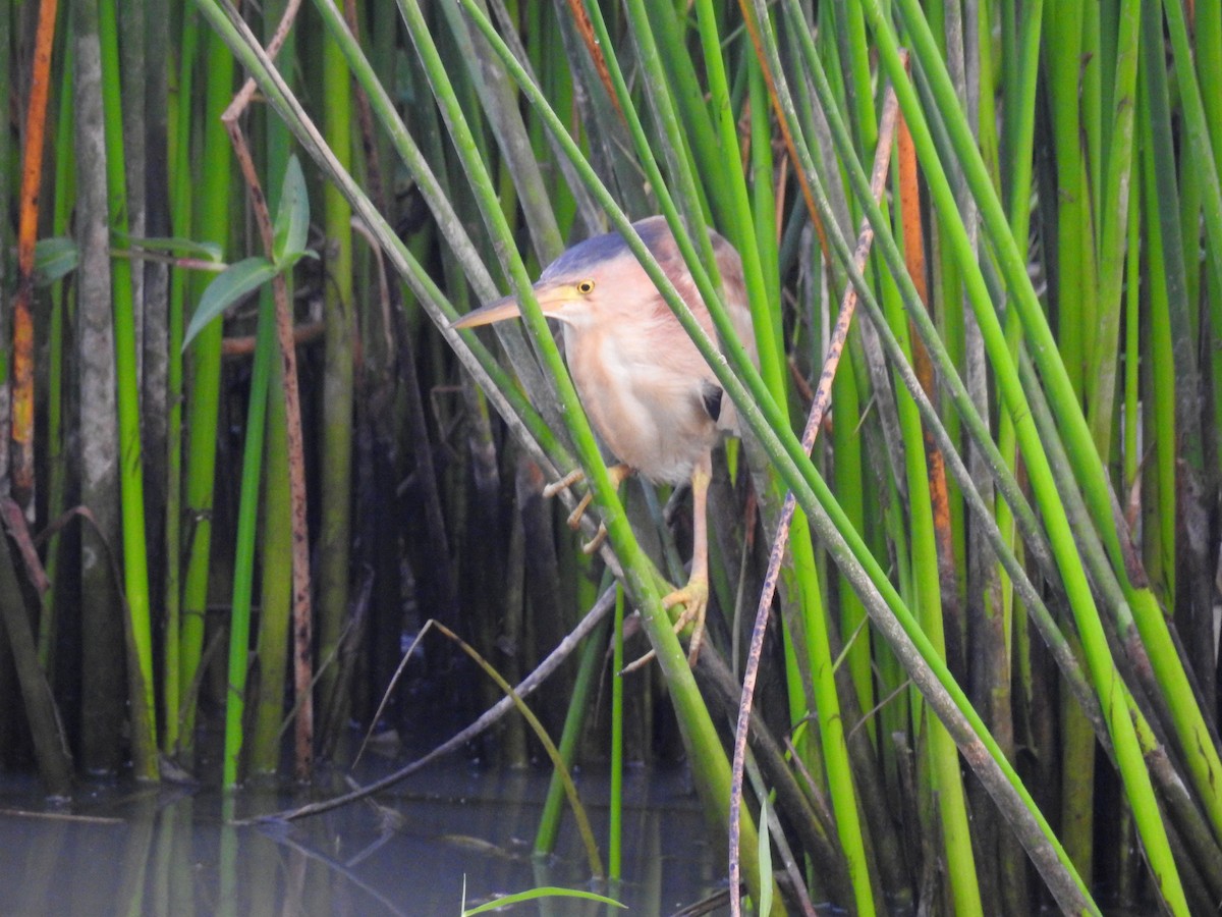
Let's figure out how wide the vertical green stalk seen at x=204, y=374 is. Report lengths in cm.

1.2 centimeters.

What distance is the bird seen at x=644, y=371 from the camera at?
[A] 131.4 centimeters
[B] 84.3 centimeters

B

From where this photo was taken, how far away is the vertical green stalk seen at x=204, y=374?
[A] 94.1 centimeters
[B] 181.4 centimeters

A

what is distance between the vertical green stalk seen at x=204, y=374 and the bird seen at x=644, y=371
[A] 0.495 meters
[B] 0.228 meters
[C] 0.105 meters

B

